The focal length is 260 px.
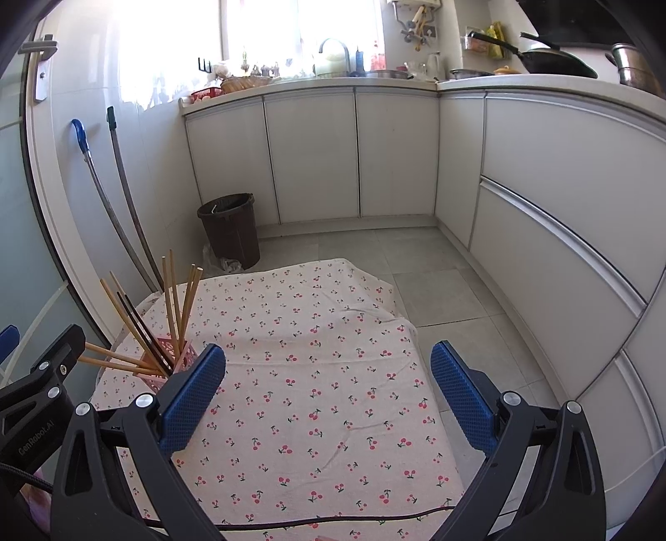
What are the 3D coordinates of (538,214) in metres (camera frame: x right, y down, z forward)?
(0.564, -0.163, 0.504)

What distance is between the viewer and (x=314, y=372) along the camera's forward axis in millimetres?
372

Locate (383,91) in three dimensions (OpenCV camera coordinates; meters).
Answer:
(0.240, -0.810, 0.901)

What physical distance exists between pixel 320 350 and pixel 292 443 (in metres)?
0.160

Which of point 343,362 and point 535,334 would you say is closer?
point 343,362

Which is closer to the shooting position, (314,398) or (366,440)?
(366,440)

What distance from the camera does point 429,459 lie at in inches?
9.34

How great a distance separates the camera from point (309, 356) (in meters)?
0.395

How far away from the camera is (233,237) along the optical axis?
3.274ft

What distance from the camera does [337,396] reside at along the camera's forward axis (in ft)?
1.097

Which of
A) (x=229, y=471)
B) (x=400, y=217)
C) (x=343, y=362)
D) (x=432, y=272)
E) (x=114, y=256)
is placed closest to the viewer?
(x=229, y=471)

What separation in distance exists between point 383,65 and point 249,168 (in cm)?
110.6

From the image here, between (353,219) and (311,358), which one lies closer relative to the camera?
(311,358)

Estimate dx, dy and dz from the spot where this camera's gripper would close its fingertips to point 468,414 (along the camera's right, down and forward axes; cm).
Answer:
(4.9, 1.4, -5.7)

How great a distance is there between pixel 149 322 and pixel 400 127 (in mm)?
1196

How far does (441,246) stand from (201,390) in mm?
1239

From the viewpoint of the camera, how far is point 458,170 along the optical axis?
922 mm

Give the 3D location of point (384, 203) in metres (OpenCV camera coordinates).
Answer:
(0.280, -0.356, 1.225)

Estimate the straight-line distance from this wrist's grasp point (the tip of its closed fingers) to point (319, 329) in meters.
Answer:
0.309

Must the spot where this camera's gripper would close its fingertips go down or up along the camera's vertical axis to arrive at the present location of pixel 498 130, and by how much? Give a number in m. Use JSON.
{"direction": "up", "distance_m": 0.498}

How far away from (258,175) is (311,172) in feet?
0.827

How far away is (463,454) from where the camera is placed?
417 mm

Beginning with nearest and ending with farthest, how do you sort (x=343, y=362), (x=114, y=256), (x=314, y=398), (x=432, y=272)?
1. (x=314, y=398)
2. (x=343, y=362)
3. (x=114, y=256)
4. (x=432, y=272)

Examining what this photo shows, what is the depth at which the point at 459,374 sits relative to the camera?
8.5cm

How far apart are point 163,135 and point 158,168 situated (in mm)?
158

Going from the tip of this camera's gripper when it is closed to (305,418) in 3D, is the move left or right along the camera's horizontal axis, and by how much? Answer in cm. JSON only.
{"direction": "left", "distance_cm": 3.3}

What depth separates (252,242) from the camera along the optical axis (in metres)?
1.085
